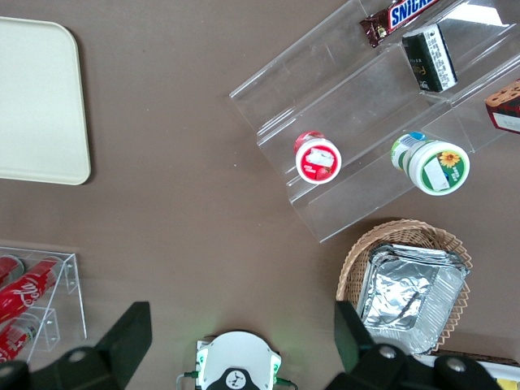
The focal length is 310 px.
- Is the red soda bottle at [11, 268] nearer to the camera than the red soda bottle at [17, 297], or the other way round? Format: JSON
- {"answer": "red soda bottle at [17, 297]"}
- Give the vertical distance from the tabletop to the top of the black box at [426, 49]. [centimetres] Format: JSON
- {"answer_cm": 14.4}
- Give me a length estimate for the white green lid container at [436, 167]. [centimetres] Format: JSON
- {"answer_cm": 9.0}
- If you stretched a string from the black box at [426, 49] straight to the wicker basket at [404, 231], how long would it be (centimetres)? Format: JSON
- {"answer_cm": 32.6}
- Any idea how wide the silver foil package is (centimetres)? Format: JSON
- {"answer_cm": 16.6}
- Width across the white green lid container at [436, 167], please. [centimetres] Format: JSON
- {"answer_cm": 5.1}
